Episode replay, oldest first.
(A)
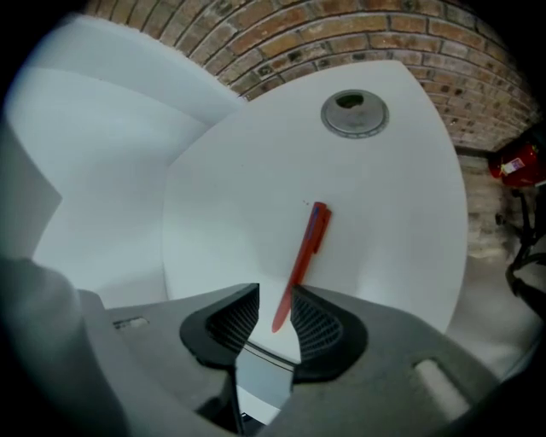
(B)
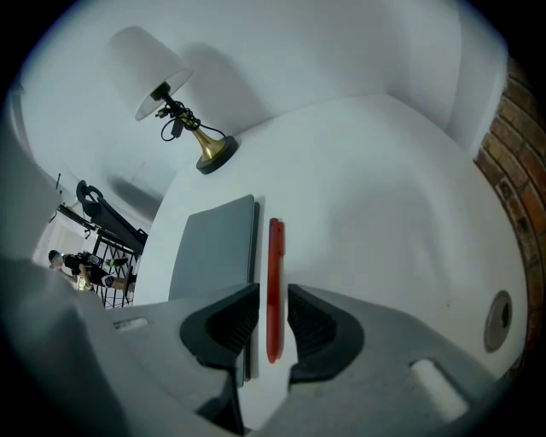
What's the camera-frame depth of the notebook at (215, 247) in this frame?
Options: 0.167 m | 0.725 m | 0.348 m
0.167 m

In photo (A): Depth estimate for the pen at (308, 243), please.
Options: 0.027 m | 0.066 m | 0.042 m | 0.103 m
0.103 m

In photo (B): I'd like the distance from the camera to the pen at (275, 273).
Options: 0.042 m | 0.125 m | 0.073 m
0.125 m

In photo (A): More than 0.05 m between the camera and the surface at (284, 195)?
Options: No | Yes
Yes

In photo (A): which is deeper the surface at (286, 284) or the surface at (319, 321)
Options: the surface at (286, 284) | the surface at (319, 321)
the surface at (286, 284)

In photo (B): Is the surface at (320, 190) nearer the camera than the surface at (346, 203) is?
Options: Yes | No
No

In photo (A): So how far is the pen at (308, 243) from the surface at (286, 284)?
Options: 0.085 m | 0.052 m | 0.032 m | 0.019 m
0.052 m

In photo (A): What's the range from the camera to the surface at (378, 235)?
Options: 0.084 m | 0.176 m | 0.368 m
0.084 m

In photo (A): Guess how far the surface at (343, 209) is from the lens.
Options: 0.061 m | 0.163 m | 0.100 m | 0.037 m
0.100 m

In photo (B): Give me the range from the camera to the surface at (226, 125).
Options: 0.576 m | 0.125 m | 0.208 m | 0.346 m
0.346 m

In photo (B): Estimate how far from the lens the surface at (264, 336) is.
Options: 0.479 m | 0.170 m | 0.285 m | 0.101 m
0.101 m

